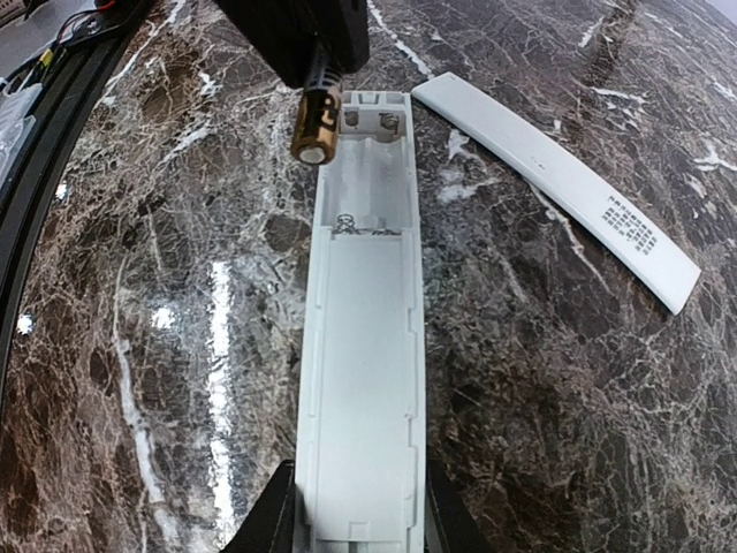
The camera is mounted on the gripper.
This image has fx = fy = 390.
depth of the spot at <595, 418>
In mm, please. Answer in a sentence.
Seen from the camera, the spot at <595, 418> lies at a depth of 104 mm.
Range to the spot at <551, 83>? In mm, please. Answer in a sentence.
The z-distance from the camera to the spot at <551, 83> is 181 mm.
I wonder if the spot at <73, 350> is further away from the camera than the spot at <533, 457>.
Yep.
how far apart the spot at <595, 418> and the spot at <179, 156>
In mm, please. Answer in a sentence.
The estimated distance from the spot at <179, 156> to the spot at <595, 418> is 198 mm.
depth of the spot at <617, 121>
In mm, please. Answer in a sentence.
The spot at <617, 121> lies at roughly 167 mm from the camera.
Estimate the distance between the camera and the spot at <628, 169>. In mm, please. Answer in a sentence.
The distance from the camera to the spot at <628, 169> comes out to 150 mm.
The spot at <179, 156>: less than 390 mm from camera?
Yep.
